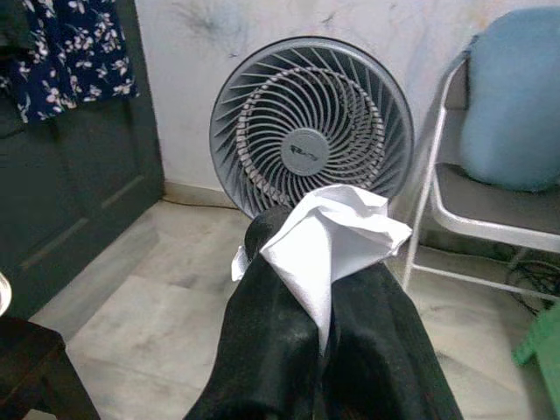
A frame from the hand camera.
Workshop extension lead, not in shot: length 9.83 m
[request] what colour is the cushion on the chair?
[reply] The cushion is blue.
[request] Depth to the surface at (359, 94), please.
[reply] 42.7 cm
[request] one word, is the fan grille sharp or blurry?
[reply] Sharp
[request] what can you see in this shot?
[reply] A round fan, a folding chair with a cushion, a door with floral cloth on it, and a gripper holding something white and crumpled.
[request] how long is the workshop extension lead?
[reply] 9.83 m
